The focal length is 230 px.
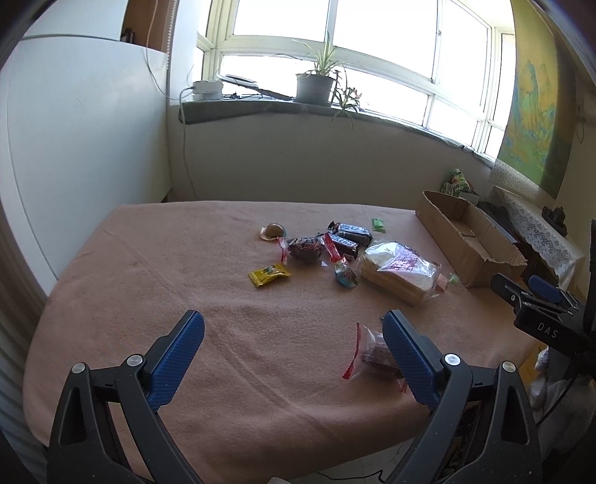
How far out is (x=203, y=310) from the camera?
0.770ft

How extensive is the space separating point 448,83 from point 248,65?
1569mm

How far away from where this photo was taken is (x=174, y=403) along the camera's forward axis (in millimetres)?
148

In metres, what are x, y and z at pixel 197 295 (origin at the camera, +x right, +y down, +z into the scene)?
(-0.114, 0.057, 0.252)

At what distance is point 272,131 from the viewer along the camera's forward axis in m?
0.706

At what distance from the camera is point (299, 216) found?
421mm

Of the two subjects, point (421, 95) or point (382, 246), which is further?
point (421, 95)

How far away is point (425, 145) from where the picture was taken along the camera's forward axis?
788mm

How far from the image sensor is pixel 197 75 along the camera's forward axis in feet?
3.196

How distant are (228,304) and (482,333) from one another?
0.347m

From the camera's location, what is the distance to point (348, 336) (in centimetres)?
23.0

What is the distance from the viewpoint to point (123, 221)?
357mm

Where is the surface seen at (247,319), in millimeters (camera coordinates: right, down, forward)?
(-49, 78, 236)

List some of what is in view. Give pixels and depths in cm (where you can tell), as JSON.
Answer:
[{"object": "yellow candy", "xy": [269, 274], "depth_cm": 28.6}, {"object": "white panel", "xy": [74, 149]}, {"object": "clear-wrapped cake", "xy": [372, 356]}, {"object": "empty cardboard box", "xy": [465, 238]}]

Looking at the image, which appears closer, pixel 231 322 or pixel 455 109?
pixel 231 322

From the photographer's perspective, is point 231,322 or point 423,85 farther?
point 423,85

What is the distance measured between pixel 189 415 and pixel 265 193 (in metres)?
0.779

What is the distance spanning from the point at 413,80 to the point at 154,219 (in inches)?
72.64
